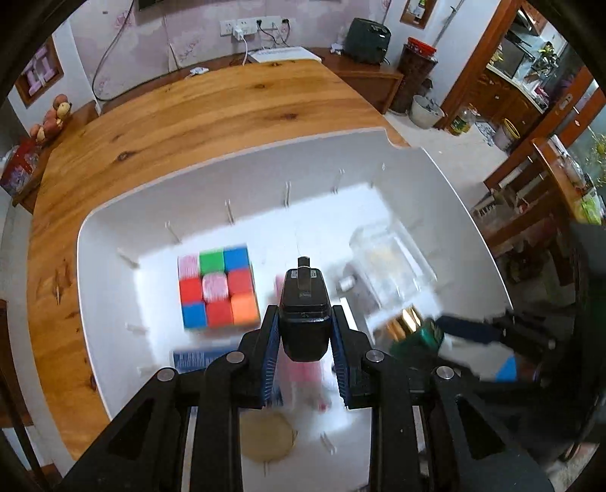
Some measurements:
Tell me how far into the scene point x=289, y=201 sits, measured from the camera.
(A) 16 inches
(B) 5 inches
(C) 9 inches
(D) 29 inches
C
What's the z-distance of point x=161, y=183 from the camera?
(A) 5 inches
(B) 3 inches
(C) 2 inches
A
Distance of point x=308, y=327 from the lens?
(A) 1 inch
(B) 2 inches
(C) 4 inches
C
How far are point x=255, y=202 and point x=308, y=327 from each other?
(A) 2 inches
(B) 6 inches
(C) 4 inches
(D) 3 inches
B
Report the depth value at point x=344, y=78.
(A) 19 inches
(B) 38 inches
B
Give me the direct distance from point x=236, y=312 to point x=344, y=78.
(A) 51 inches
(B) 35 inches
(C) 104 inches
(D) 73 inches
A
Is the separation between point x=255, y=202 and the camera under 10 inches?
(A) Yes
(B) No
A
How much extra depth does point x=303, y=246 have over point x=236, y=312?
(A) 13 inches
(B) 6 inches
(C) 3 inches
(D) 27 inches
C
